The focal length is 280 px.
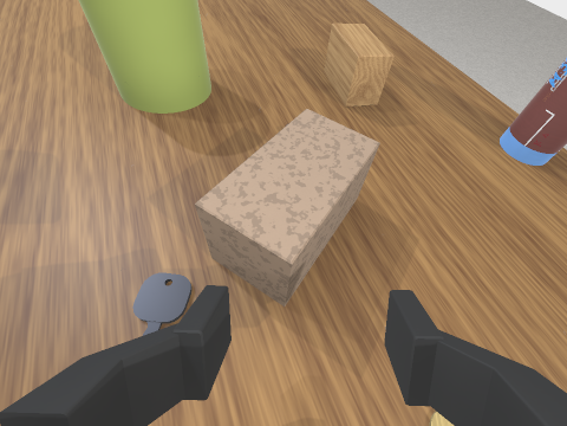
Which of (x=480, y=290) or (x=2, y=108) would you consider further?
(x=2, y=108)

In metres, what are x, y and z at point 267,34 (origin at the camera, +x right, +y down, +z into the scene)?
(-0.019, -0.230, 0.366)

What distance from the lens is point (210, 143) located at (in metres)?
0.237

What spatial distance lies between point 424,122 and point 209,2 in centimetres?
35.0

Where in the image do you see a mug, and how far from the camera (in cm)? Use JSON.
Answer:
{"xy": [152, 51], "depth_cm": 21.6}

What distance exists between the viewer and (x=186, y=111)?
26.0cm

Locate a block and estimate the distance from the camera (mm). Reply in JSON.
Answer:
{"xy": [357, 64], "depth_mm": 246}

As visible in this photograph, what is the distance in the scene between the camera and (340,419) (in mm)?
130

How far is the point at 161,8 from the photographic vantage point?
0.652ft

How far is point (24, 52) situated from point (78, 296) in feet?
0.920

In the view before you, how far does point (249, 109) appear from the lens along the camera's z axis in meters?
0.268

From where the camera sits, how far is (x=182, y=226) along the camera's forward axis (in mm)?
189

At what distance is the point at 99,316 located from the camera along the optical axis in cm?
15.4

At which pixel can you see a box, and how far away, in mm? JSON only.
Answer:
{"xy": [286, 202], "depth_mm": 134}

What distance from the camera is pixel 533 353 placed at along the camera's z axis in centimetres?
14.9

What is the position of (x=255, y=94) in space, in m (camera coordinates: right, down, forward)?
(-0.026, -0.119, 0.284)

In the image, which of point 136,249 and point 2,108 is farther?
point 2,108

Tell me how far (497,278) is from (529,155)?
0.146 m

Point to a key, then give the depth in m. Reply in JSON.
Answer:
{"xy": [162, 299], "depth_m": 0.157}

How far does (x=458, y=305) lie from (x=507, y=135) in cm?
19.6

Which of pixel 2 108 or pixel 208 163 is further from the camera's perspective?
pixel 2 108
